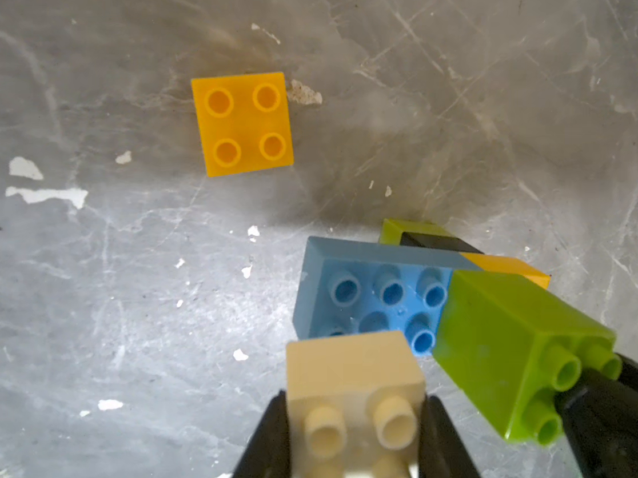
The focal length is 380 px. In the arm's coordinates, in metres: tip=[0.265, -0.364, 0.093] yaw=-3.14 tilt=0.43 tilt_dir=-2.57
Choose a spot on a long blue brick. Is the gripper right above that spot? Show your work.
Long blue brick: pixel (369, 287)
Going straight down, the gripper lands at: (347, 421)
Gap right in the picture ≈ 0.017 m
Gap up in the picture ≈ 0.019 m
Picture right, in the arm's axes = (cos(yaw), sin(yaw)) = (cos(-3.14), sin(-3.14)) = (-1.000, -0.002)
Picture up, in the arm's axes = (-sin(yaw), cos(yaw)) = (0.002, -1.000)
Move = gap right × picture right + gap up × picture up = 0.017 × (-1.000, -0.002) + 0.019 × (0.002, -1.000) = (-0.017, -0.019) m
Target = tip + move = (0.265, -0.364) + (-0.017, -0.019) = (0.248, -0.383) m
Distance to move = √((-0.017)² + (-0.019)²) = 0.025 m
Lined up (within 0.02 m)? 0.025 ≥ 0.02, so no
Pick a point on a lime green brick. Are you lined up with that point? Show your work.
Lime green brick: pixel (517, 344)
Going straight down, the gripper lands at: (347, 421)
Gap right in the picture ≈ 0.045 m
Gap up in the picture ≈ 0.014 m
Picture right, in the arm's axes = (cos(yaw), sin(yaw)) = (cos(-3.14), sin(-3.14)) = (-1.000, -0.002)
Picture up, in the arm's axes = (-sin(yaw), cos(yaw)) = (0.002, -1.000)
Move = gap right × picture right + gap up × picture up = 0.045 × (-1.000, -0.002) + 0.014 × (0.002, -1.000) = (-0.045, -0.014) m
Target = tip + move = (0.265, -0.364) + (-0.045, -0.014) = (0.220, -0.378) m
Distance to move = √((-0.045)² + (-0.014)²) = 0.047 m
Lined up (within 0.02 m)? 0.047 ≥ 0.02, so no
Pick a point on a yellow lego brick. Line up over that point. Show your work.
Yellow lego brick: pixel (243, 116)
Going straight down, the gripper lands at: (347, 421)
Gap right in the picture ≈ -0.013 m
Gap up in the picture ≈ 0.068 m
Picture right, in the arm's axes = (cos(yaw), sin(yaw)) = (cos(-3.14), sin(-3.14)) = (-1.000, -0.002)
Picture up, in the arm's axes = (-sin(yaw), cos(yaw)) = (0.002, -1.000)
Move = gap right × picture right + gap up × picture up = -0.013 × (-1.000, -0.002) + 0.068 × (0.002, -1.000) = (0.013, -0.068) m
Target = tip + move = (0.265, -0.364) + (0.013, -0.068) = (0.278, -0.432) m
Distance to move = √(0.013² + (-0.068)²) = 0.069 m
Lined up before the move (within 0.02 m)? 0.069 ≥ 0.02, so no
